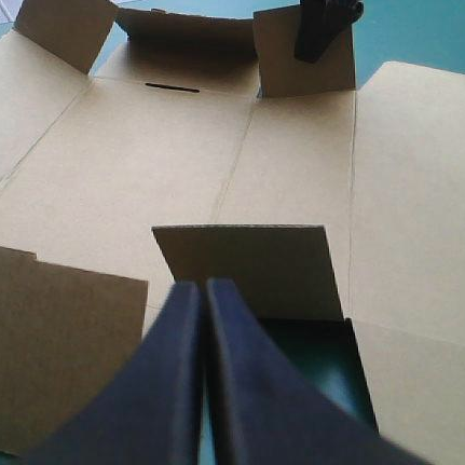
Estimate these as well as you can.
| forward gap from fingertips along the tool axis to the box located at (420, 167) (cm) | 32 |
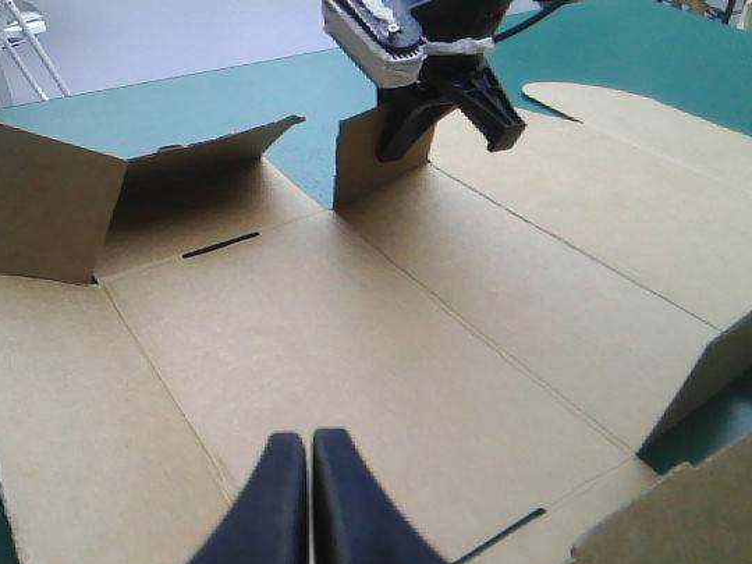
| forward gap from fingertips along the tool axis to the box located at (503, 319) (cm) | 29 |
